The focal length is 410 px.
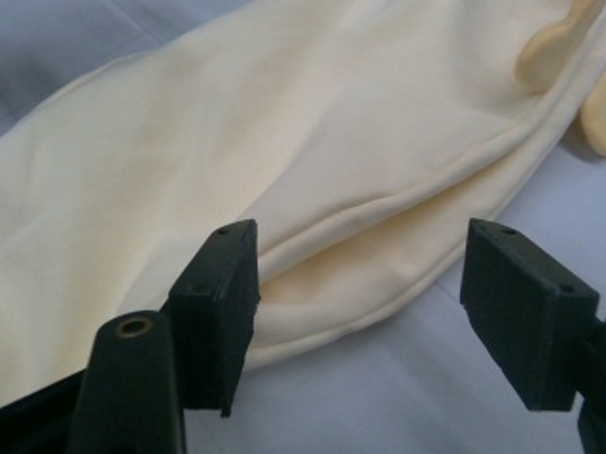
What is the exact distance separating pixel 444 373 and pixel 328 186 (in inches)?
3.02

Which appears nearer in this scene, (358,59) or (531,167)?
(531,167)

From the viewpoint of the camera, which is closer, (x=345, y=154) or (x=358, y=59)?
(x=345, y=154)

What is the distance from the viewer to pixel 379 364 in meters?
0.139

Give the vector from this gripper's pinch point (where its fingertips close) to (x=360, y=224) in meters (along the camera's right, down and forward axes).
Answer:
(0.006, -0.007, 0.033)

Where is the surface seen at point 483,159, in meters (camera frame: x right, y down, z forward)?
(0.069, -0.025, 0.152)

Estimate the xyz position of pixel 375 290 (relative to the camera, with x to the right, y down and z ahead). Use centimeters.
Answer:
(2.5, 2.2, 13.9)

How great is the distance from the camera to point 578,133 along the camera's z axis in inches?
6.61

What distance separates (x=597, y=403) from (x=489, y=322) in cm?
2.6

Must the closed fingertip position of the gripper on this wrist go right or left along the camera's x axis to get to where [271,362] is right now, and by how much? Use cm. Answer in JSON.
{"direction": "left", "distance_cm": 2.5}

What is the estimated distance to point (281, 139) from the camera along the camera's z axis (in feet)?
0.578

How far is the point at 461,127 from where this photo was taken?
16.4 cm

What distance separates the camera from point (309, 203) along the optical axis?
0.490 feet

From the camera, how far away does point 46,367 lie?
131 millimetres

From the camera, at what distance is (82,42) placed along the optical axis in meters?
0.269

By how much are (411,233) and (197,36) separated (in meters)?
0.147

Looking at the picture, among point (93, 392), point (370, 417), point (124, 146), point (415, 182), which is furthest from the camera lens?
point (124, 146)

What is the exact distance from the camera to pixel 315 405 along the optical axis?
137mm

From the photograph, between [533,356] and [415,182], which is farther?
[415,182]

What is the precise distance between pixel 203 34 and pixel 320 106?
0.077 m

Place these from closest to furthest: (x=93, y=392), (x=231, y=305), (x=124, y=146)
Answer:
1. (x=93, y=392)
2. (x=231, y=305)
3. (x=124, y=146)

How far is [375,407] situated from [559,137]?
0.124 meters

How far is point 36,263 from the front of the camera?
157 mm

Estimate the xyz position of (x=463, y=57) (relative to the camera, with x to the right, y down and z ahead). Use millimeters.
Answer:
(72, -76, 181)

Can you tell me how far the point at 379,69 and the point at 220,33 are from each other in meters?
0.081

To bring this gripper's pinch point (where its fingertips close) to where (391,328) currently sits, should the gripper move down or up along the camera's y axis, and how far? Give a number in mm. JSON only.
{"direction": "down", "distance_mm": 30}

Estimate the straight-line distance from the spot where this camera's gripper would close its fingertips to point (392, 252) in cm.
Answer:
3.6
